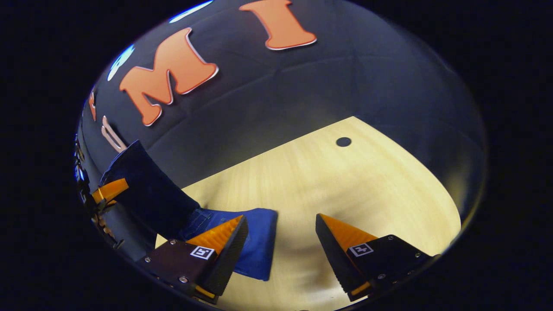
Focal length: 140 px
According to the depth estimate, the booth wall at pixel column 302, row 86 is thirty-eight centimetres from the camera.
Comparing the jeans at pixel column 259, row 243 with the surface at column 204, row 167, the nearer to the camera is the jeans at pixel column 259, row 243.
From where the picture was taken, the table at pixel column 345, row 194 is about thirty-one centimetres away.
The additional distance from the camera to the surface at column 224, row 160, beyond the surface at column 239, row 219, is forty-five centimetres.
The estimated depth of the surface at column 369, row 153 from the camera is thirty-seven centimetres.
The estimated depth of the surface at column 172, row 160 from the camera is fifty-two centimetres.
